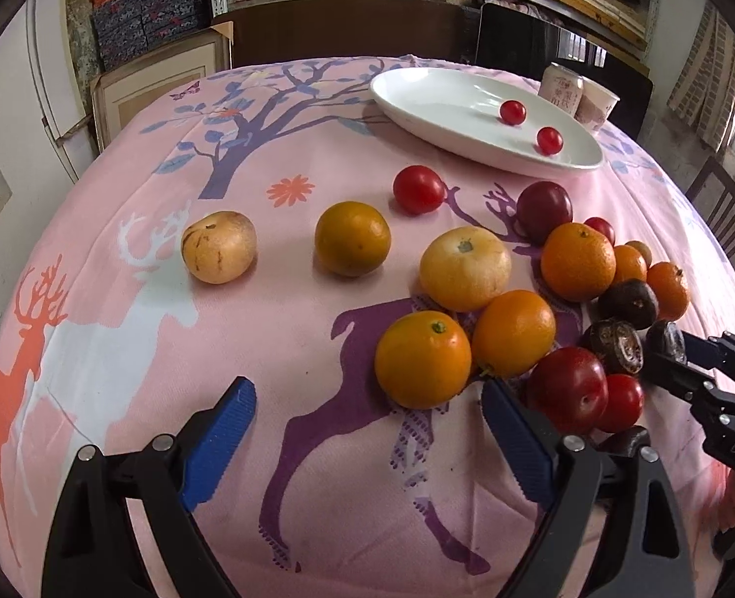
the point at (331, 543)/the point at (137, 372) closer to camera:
point at (331, 543)
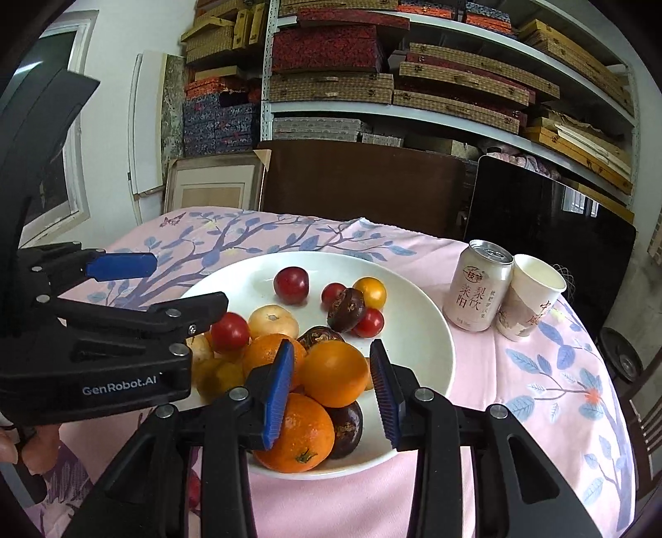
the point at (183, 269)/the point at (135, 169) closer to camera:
point at (183, 269)
